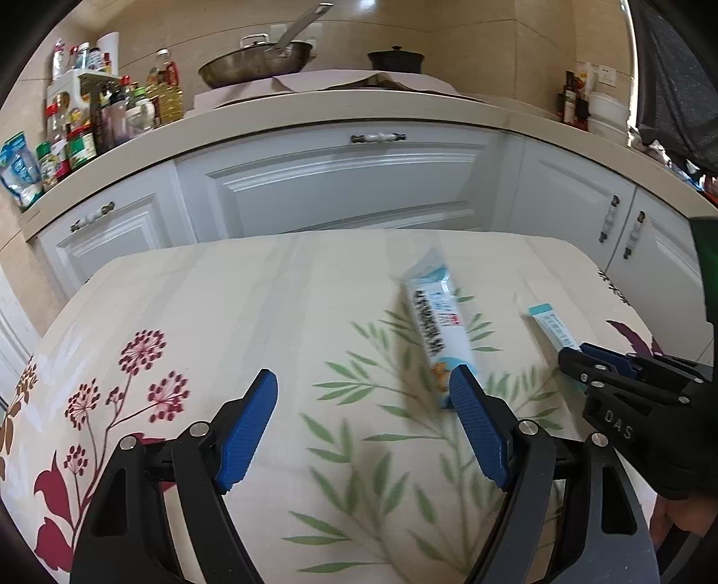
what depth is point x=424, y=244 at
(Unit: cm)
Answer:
29.2
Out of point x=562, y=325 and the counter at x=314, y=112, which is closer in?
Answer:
point x=562, y=325
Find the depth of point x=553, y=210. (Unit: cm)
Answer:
55.4
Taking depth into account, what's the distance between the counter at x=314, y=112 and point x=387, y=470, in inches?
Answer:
20.2
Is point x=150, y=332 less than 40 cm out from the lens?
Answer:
yes
